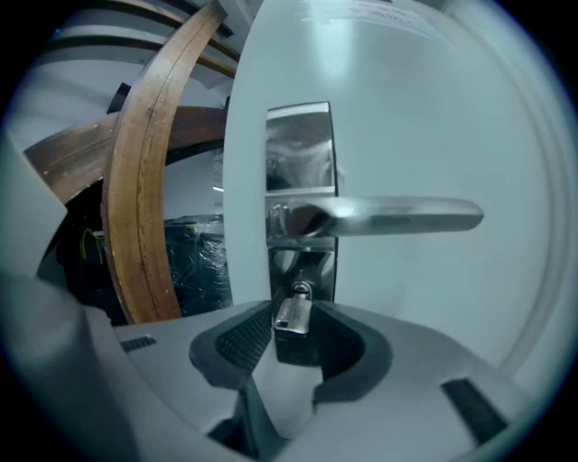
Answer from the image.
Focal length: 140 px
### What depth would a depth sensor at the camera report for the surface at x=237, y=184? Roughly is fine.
Around 130 mm

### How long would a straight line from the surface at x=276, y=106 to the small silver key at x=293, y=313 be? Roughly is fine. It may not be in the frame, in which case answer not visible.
Around 197 mm

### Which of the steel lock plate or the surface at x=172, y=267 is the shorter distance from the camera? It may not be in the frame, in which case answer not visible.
The steel lock plate

